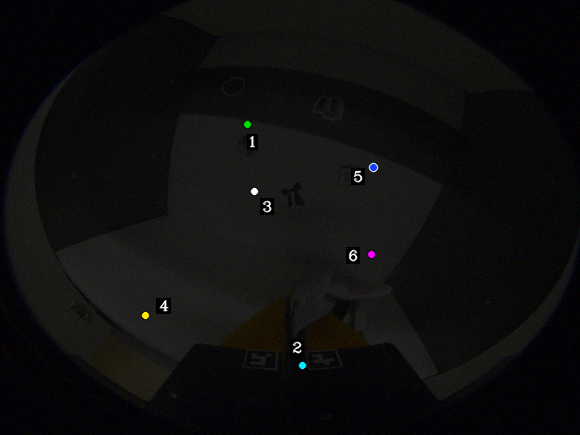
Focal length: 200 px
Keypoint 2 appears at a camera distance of 60 mm.
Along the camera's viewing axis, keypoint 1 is 276 mm out.
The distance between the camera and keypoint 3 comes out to 323 mm.
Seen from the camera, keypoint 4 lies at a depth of 126 mm.
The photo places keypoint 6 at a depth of 330 mm.
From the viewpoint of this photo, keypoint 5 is 270 mm away.
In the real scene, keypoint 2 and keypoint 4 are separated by 166 mm, point to point.
